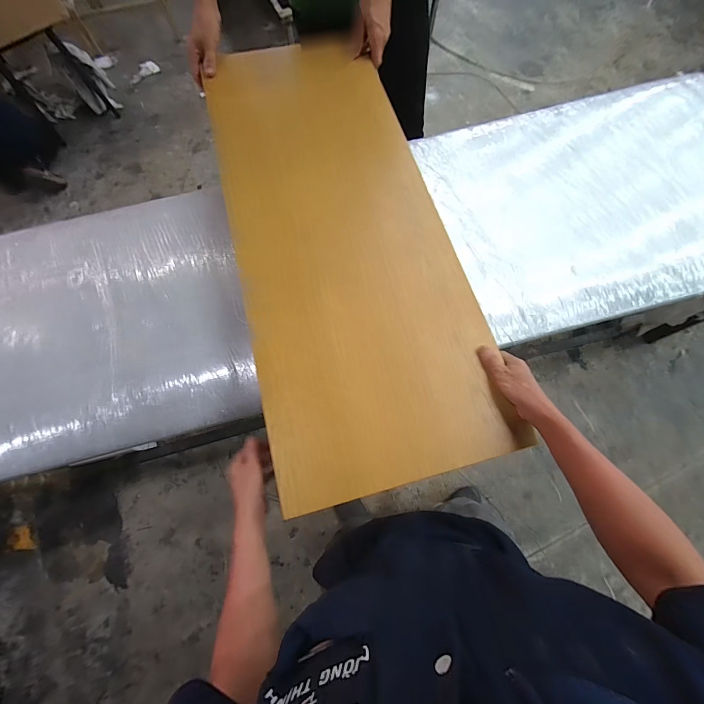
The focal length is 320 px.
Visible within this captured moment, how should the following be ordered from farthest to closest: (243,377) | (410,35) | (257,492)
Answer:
(410,35) → (243,377) → (257,492)

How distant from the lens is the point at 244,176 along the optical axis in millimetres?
631

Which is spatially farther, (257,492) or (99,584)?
(99,584)

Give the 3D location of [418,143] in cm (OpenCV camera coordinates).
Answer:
(18.1, -56.9, 87.6)

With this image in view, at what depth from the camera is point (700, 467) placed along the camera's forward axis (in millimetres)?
1267

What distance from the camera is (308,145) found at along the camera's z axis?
0.703 m

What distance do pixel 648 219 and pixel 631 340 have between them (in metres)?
0.834

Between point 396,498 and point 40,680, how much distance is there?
1.434 m

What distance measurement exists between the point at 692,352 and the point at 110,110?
344.1 cm

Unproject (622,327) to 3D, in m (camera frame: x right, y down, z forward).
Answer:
(1.115, -0.102, 1.324)

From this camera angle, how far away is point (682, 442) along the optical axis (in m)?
1.303

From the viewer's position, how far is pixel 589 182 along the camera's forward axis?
81.2 centimetres

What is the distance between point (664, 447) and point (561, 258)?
1137 mm

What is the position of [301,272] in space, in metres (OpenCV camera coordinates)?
(-0.090, -0.141, 0.570)

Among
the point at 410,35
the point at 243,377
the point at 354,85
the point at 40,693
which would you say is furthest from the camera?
the point at 40,693

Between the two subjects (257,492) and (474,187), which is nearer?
(257,492)

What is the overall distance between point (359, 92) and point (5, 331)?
0.974 m

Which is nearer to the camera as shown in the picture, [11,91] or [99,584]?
[99,584]

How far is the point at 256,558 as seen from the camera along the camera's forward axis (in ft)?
1.440

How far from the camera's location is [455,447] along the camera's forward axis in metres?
0.486

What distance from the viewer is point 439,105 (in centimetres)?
194.5

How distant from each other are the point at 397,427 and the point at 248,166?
1.916ft

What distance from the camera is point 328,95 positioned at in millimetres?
759
